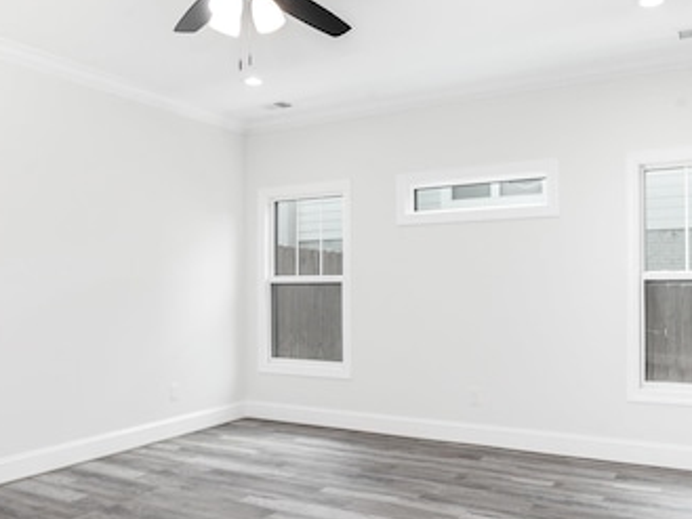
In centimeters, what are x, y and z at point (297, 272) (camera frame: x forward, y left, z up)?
(603, 43, -13)

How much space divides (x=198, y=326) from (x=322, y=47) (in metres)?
2.71

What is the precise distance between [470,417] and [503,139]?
2.18m

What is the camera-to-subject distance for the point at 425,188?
5194 millimetres

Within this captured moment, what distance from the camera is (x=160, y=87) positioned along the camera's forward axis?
5134 millimetres

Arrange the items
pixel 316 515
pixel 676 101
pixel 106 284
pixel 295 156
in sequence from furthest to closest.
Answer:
pixel 295 156 → pixel 106 284 → pixel 676 101 → pixel 316 515

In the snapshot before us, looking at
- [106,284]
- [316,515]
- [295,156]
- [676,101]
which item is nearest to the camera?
[316,515]

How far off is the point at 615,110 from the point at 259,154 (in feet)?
10.7

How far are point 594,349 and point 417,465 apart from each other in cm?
149

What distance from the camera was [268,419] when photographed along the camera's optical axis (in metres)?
5.89

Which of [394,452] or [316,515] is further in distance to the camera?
[394,452]

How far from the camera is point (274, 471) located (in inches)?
167

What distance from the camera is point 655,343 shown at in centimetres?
420

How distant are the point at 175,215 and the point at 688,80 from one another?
4.08 m

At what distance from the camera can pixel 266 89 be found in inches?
202

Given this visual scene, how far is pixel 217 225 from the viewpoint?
5911mm

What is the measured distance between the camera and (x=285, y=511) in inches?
137

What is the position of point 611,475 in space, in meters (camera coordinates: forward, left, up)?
(3.84, -1.72, -1.40)

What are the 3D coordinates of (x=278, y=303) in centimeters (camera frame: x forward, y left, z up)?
(611, 62, -44)

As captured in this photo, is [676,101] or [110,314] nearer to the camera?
[676,101]

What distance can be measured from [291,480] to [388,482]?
2.07 ft

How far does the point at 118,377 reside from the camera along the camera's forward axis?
16.3 ft

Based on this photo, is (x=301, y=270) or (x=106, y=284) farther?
(x=301, y=270)
